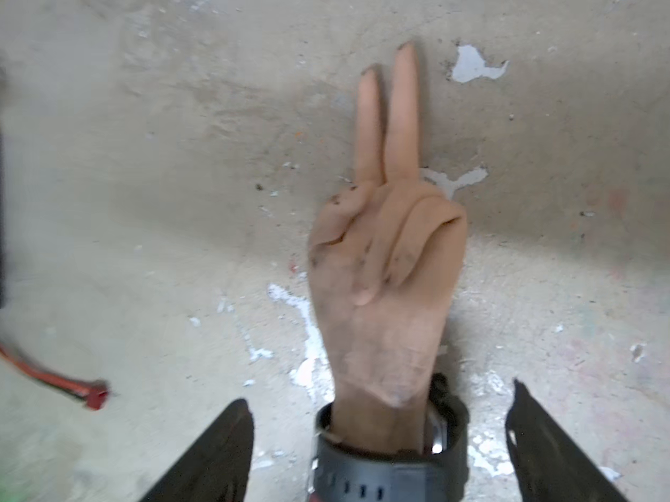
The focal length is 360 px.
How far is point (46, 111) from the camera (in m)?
0.293
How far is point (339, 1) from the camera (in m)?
0.235
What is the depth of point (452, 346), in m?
0.210
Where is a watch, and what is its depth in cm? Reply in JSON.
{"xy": [397, 491], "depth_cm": 13.9}
